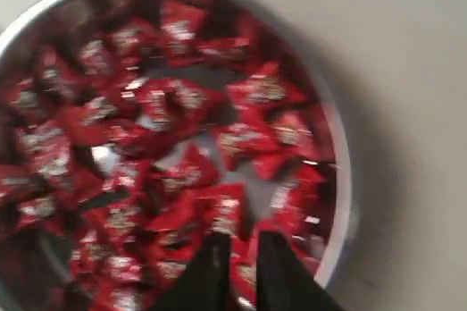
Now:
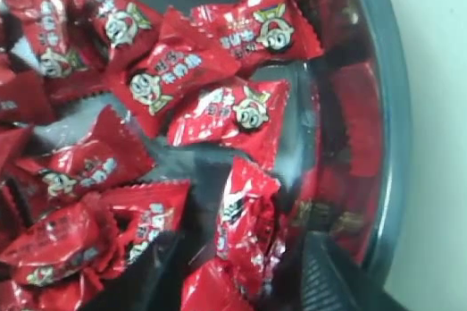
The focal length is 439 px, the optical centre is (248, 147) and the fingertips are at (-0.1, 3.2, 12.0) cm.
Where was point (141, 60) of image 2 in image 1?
[206, 116]
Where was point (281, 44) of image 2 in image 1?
[279, 97]
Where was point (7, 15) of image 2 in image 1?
[134, 103]
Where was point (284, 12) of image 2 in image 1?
[277, 80]
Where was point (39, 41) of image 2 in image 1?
[152, 113]
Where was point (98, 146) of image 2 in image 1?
[189, 165]
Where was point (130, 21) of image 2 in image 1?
[197, 97]
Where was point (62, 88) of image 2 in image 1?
[167, 137]
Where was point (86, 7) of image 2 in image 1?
[174, 93]
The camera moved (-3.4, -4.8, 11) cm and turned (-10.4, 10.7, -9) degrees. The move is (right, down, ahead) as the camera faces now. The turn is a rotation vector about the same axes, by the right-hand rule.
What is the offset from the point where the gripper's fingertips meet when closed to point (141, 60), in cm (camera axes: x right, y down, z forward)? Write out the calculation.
Same point in image 1: (206, 116)
Lens distortion: small
Corrected for the turn = (206, 116) rotated by (10.4, -10.7, 9) degrees = (130, 18)
Parallax in y = 18 − 60 = -42 px
Pixels from centre = 18 − 147 = -129 px
Depth = (focal length × move down − pixels from centre × move ahead) / parallax = (439 × (-4.8) − (-129) × 11) / (-42) = (-2107.2 − (-1419)) / (-42) = -688.2 / (-42) = 16.4 cm
Right of the camera = (x − centre x) × depth / focal length = (141 − 248) × 16.4 / 439 = -4.0 cm
Down from the camera = (y − centre y) × depth / focal length = (60 − 147) × 16.4 / 439 = -3.3 cm
Offset = (right, down, depth) − fingertips = (-4.0, -3.3, 16.4) − (-0.1, 3.2, 12.0) = (-3.9, -6.5, 4.4) cm
Between the fingers? no
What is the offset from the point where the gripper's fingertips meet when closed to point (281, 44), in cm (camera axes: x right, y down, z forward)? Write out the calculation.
Same point in image 1: (279, 97)
Lens distortion: small
Corrected for the turn = (279, 97) rotated by (10.4, -10.7, 9) degrees = (211, 13)
Parallax in x = 211 − 281 = -70 px
Pixels from centre = 211 − 248 = -37 px
Depth = (focal length × move right − pixels from centre × move ahead) / parallax = (439 × (-3.4) − (-37) × 11) / (-70) = (-1492.6 − (-407)) / (-70) = -1085.6 / (-70) = 15.5 cm
Right of the camera = (x − centre x) × depth / focal length = (281 − 248) × 15.5 / 439 = 1.2 cm
Down from the camera = (y − centre y) × depth / focal length = (44 − 147) × 15.5 / 439 = -3.6 cm
Offset = (right, down, depth) − fingertips = (1.2, -3.6, 15.5) − (-0.1, 3.2, 12.0) = (1.3, -6.8, 3.5) cm
Between the fingers? no
